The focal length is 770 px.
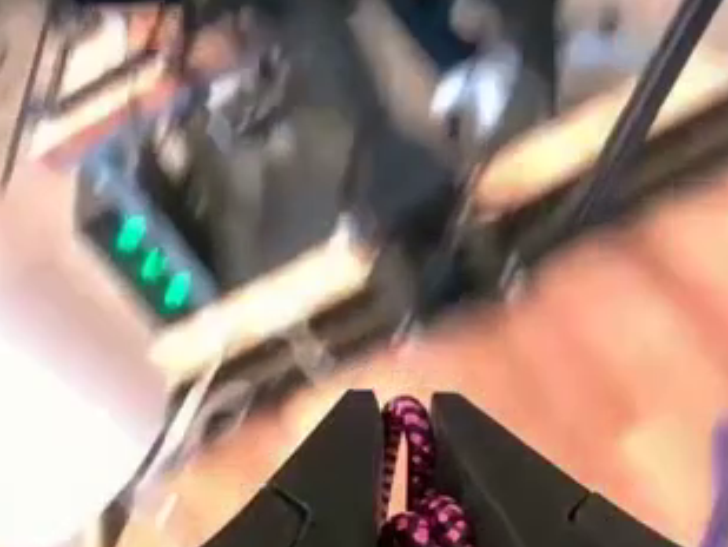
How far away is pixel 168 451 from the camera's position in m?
0.679

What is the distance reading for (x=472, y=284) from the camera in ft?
2.361

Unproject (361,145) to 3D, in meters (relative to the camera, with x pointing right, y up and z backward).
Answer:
(-0.002, 0.102, -0.617)

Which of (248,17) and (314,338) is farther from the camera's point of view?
(314,338)

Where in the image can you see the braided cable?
(406, 498)

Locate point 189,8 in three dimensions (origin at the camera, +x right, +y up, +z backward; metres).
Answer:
(-0.049, 0.074, -0.217)

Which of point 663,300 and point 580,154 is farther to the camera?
point 580,154

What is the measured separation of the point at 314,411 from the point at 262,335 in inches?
4.79

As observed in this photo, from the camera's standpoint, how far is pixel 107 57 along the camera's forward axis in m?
1.875

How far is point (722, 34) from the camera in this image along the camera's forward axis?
0.817m

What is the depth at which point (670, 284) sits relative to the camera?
2.089 feet

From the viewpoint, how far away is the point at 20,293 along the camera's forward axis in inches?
16.38

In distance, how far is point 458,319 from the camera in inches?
27.84

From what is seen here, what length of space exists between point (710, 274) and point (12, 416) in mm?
528

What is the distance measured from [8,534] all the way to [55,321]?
5.56 inches

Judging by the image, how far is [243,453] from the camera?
0.686 meters

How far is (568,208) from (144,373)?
1.386 ft

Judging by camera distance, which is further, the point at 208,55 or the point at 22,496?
the point at 208,55
